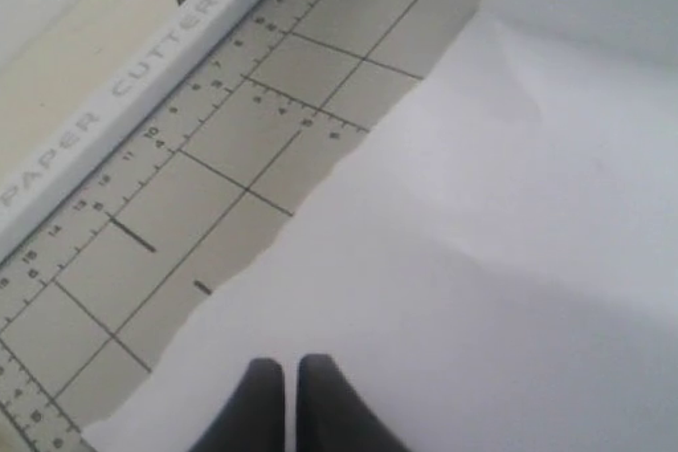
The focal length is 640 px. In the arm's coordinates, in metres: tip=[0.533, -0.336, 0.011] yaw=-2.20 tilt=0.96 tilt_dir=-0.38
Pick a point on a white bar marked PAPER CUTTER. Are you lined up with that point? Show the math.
White bar marked PAPER CUTTER: at (81, 142)
Spot straight below the gripper: (297, 425)
Error right in the picture ≈ -0.065 m
Error up in the picture ≈ 0.089 m
Picture right, in the arm's axes = (cos(yaw), sin(yaw)) = (cos(-2.20), sin(-2.20)) = (-0.589, -0.808)
Picture up, in the arm's axes = (-sin(yaw), cos(yaw)) = (0.808, -0.589)
Move = error right × picture right + error up × picture up = -0.065 × (-0.589, -0.808) + 0.089 × (0.808, -0.589) = (0.110, 0.000) m
Target = tip + move = (0.533, -0.336) + (0.110, 0.000) = (0.643, -0.336) m
Distance to move = √(0.110² + 0.000²) = 0.110 m
Lined up (within 0.02 m)? 0.110 ≥ 0.02, so no
